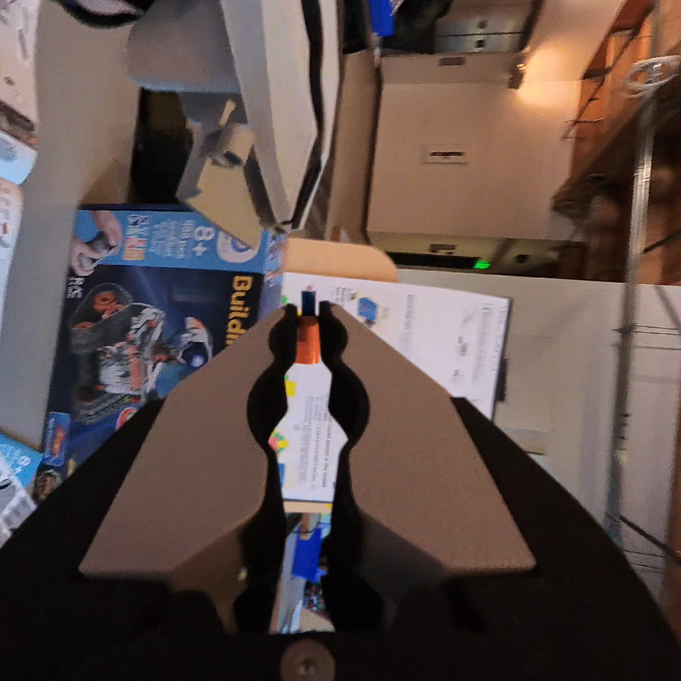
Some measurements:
- camera range to the surface at <290, 250>: 553 millimetres
- the surface at <304, 64> depth: 134 millimetres
- sensor-to-surface at <145, 420> distance: 88 millimetres
